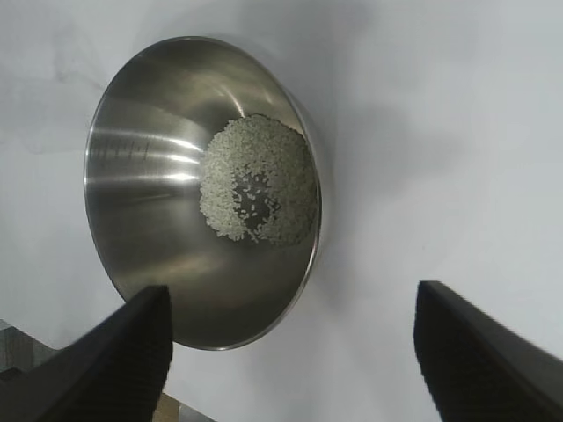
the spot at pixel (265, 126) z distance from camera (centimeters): 34
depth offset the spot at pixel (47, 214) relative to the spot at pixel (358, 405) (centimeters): 14
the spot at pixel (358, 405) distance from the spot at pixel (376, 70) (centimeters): 24
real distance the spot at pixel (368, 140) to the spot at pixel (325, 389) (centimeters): 18
